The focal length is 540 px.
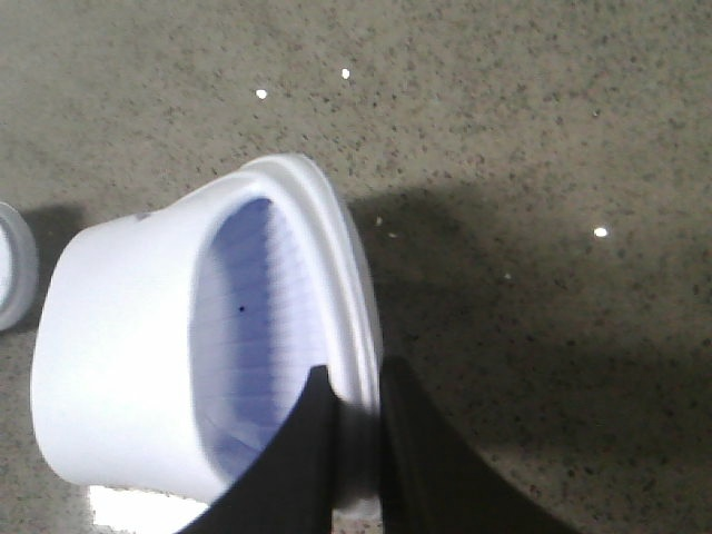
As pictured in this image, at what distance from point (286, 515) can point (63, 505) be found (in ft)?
0.97

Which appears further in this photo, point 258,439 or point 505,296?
point 505,296

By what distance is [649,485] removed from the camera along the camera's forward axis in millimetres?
168

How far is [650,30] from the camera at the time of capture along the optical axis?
21.0 cm

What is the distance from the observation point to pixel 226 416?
0.14 m

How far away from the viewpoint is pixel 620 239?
0.633 ft

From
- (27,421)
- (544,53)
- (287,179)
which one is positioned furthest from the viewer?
(27,421)

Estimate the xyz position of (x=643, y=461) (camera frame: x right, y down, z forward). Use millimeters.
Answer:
(88, 64, 170)

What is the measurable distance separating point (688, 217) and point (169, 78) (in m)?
0.32

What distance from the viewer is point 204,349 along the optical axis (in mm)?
141

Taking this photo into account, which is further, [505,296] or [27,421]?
[27,421]

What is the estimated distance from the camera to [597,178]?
203 mm

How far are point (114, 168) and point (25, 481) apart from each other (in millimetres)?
198

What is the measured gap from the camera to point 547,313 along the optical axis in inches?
7.79

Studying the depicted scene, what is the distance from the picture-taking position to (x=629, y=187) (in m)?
0.20

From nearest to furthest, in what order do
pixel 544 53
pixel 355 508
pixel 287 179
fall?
pixel 355 508, pixel 287 179, pixel 544 53

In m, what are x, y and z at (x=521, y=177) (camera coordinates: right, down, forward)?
(0.064, -0.031, 0.219)

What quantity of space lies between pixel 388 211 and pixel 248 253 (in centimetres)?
11.0

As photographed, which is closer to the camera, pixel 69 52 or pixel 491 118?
pixel 491 118

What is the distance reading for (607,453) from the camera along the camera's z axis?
0.18m

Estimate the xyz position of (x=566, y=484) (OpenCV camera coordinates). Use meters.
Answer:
(0.067, 0.075, 0.179)

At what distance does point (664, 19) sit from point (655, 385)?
13.7cm
